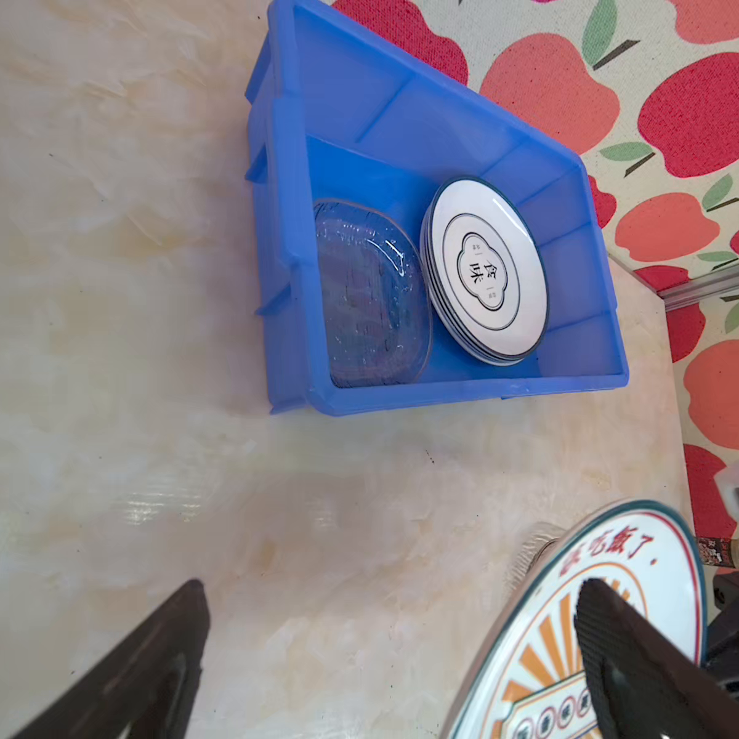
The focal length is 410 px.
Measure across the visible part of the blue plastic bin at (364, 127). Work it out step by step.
Real span: about 24.0 cm
Edge pixels: (415, 59), (449, 402)
Apparent span = sqrt((449 - 415)^2 + (402 - 59)^2) = 345 px
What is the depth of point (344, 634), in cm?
29.1
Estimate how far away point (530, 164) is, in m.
0.440
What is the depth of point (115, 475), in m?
0.229
